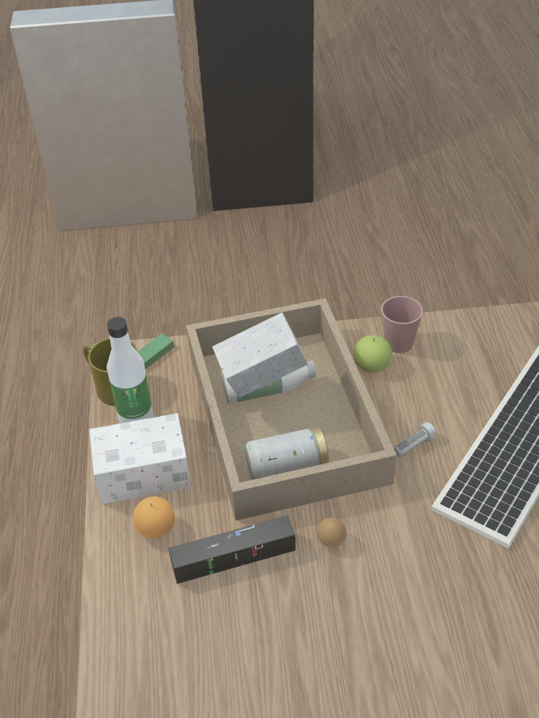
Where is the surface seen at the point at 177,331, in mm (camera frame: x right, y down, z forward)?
(-267, -80, 2639)

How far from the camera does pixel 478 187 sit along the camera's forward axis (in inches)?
121.65

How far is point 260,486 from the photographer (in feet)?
4.517

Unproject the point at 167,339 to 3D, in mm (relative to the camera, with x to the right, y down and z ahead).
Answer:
(-189, -36, 1689)

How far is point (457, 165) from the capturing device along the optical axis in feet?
10.450

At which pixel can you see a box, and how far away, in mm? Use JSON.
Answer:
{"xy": [139, 458], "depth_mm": 1417}

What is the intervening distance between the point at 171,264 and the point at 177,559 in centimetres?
164.6

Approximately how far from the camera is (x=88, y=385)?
98.39 inches

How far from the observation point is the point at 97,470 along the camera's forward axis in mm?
1404

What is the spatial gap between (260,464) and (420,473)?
10.35 inches

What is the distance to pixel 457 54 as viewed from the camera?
3752 mm

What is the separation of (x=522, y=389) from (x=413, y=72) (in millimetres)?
2410

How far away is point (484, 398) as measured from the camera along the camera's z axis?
158.5cm

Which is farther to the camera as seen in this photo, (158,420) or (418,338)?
(418,338)

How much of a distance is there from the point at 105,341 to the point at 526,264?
1.634 metres

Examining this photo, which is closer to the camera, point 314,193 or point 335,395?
point 335,395

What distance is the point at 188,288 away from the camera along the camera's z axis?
2.771m
